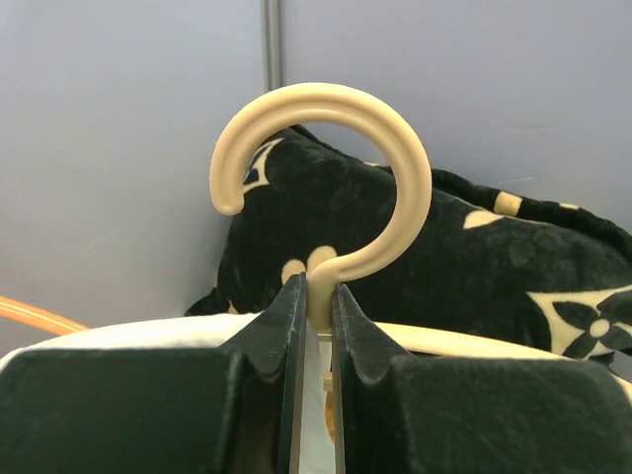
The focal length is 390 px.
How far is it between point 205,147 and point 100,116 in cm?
18.6

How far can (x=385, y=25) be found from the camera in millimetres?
576

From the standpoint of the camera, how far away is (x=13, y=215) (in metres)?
0.453

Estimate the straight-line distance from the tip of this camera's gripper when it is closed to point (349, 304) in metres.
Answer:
0.037

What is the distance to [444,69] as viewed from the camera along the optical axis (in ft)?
1.841

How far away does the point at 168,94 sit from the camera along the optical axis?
564 mm

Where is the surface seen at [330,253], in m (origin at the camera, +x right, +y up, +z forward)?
(0.011, -0.017, 0.528)

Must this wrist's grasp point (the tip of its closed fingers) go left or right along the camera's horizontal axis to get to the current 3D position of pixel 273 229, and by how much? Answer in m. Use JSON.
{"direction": "left", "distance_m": 0.073}

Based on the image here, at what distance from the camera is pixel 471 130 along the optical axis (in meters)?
0.580

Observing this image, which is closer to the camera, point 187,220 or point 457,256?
point 457,256

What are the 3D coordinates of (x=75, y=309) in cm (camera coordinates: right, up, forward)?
(-36.4, -10.2, 56.3)

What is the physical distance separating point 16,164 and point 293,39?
1.520 feet

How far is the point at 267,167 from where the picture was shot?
64.0 centimetres

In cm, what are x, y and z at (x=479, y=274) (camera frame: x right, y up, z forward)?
(18.4, -3.9, 45.0)

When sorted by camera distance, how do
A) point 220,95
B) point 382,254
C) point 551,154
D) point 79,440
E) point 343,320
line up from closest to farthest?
point 79,440 → point 343,320 → point 382,254 → point 551,154 → point 220,95

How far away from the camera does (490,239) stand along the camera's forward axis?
0.471 m

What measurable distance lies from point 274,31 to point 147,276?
1.551 ft

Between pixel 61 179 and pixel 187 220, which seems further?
pixel 187 220

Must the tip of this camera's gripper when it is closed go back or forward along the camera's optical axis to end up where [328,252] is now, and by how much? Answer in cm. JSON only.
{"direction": "forward", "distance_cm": 38.0}

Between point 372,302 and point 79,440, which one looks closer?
point 79,440

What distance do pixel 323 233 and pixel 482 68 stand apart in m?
0.320

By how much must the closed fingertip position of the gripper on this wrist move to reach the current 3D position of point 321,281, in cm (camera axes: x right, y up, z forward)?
(0.1, 0.5, -1.9)

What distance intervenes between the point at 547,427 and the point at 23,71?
1.795 feet

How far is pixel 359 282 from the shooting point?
504mm

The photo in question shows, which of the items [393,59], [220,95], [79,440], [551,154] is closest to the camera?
[79,440]

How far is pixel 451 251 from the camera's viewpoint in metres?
0.470

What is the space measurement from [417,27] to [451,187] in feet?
0.778
